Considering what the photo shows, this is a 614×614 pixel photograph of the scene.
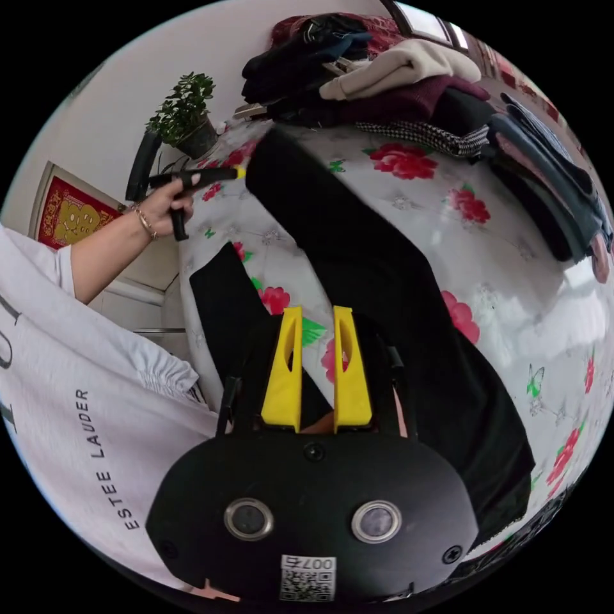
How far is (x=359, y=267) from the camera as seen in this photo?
0.727 feet

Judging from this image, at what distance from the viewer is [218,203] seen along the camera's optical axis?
0.386 m

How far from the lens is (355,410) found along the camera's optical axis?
60 mm

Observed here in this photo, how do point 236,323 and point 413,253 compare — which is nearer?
point 413,253

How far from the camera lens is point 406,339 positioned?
0.182 metres

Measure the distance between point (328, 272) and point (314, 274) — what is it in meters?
0.021

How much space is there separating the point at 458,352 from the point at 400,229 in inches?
6.93

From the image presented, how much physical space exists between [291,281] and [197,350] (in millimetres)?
213

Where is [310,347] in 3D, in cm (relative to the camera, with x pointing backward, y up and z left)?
(-22.1, -4.3, -0.3)

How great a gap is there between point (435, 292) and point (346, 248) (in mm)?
129

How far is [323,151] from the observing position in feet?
1.018

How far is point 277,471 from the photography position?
1.52 inches

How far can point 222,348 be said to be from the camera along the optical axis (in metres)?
0.263

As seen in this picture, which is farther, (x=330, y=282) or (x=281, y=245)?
(x=281, y=245)

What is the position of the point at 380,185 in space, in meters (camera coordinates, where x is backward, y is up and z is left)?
(-0.243, 0.214, -0.123)

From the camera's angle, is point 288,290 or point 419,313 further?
point 288,290

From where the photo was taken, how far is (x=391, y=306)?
0.196 meters

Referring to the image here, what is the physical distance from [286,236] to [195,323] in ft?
0.755

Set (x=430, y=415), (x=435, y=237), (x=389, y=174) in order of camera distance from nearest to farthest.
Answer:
(x=430, y=415), (x=435, y=237), (x=389, y=174)

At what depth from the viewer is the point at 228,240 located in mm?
328

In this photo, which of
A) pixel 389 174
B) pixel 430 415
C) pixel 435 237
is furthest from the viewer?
pixel 389 174

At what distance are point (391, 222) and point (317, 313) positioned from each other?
0.170 meters

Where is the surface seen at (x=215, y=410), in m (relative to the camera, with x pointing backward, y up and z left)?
(-0.247, -0.159, 0.153)
